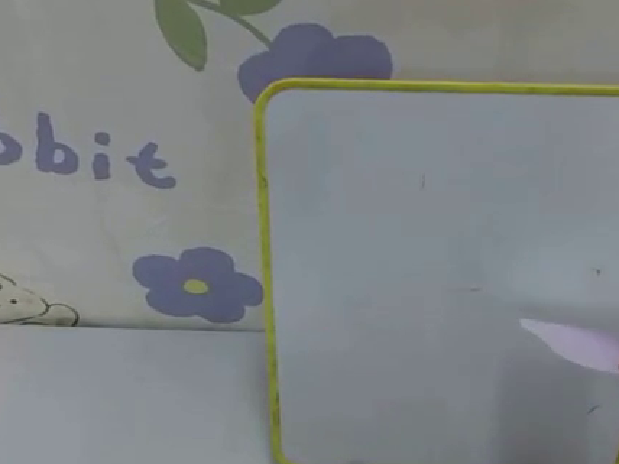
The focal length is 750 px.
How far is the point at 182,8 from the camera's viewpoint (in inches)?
19.11

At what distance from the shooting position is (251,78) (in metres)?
0.521

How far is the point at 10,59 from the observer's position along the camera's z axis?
1.744 ft

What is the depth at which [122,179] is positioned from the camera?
61.2cm

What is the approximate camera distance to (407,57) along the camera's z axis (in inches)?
19.06

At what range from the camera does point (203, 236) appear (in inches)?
25.74

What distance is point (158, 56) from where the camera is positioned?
517 millimetres

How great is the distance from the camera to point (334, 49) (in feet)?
1.603

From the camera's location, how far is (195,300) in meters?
0.726
